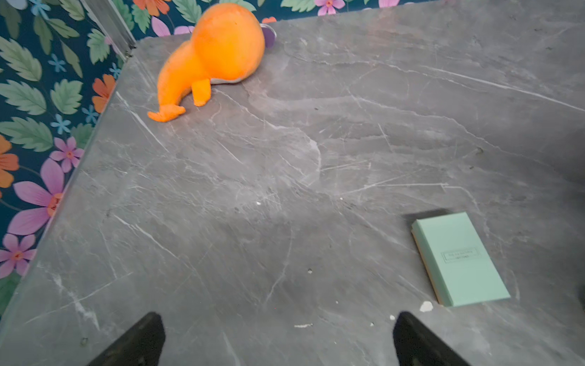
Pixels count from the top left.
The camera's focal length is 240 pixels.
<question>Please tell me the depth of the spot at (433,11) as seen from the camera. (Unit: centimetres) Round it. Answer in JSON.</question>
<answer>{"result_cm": 47}</answer>
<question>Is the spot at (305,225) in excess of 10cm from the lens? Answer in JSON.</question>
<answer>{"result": true}</answer>
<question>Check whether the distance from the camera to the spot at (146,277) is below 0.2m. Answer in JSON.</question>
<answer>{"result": false}</answer>
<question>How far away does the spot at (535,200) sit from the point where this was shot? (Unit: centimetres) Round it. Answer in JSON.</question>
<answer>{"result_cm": 28}</answer>
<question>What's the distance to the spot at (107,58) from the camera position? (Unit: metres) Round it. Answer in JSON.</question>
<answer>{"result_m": 0.53}</answer>
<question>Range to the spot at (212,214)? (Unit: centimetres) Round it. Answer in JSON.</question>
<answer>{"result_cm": 31}</answer>
